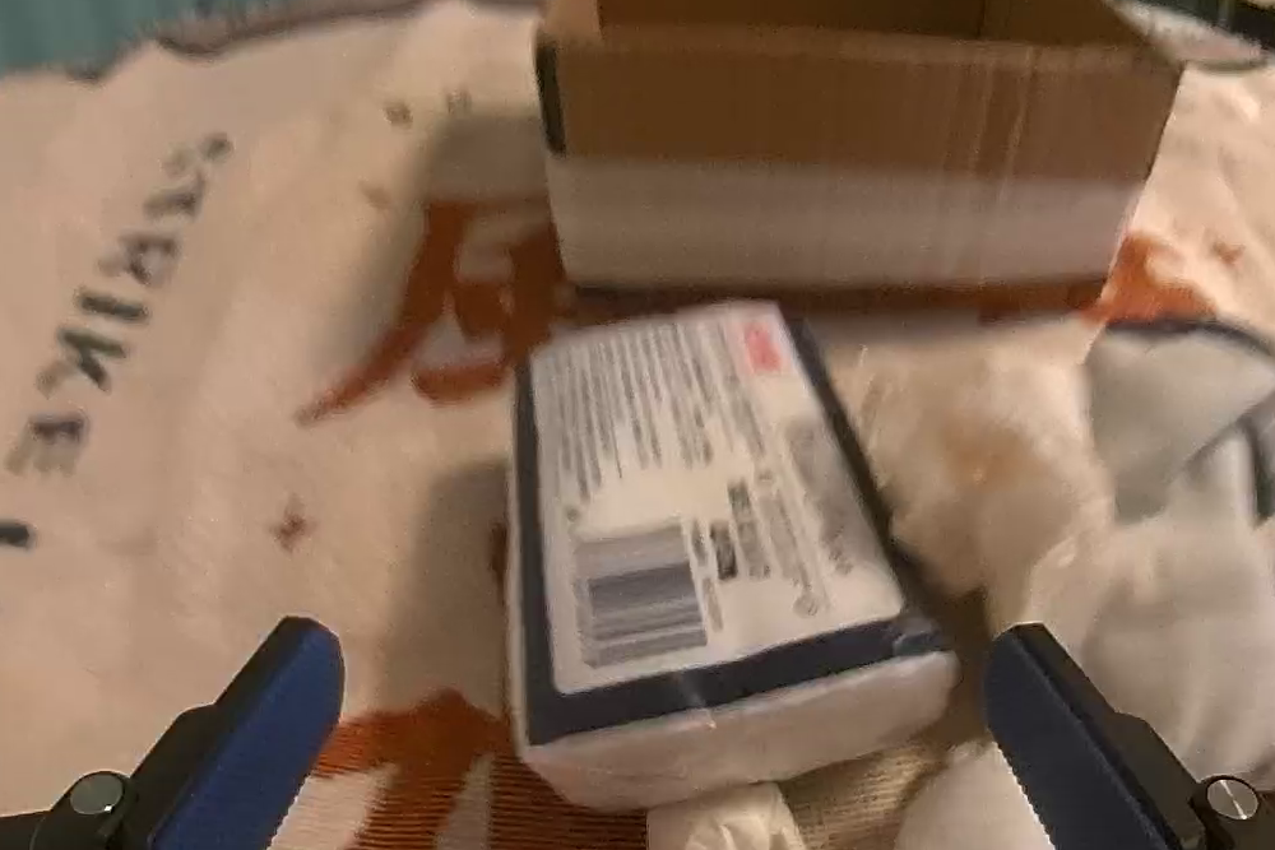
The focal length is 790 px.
In reality, the larger of the cardboard box at [782, 105] and the barcode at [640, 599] is the cardboard box.
Pushing the barcode to the cardboard box at [782, 105] moves it, in depth from the camera, farther
Sliding the barcode over to the cardboard box at [782, 105] would move it in the image in this vertical direction: up.
